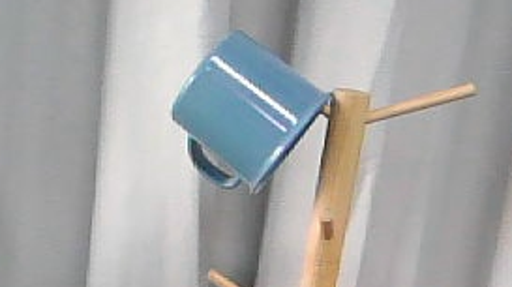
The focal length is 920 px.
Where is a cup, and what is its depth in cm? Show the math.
Location: (244, 107)
Endpoints: (192, 77), (288, 151)
Apparent size = √((288 - 192)² + (151 - 77)²) = 121 px
Actual size ≈ 6.8 cm
Depth = focal length · actual size / apparent size = 920 · 6.8 / 121 = 51.7 cm
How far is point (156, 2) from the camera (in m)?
0.663
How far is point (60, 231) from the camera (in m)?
0.739
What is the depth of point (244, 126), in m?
0.506
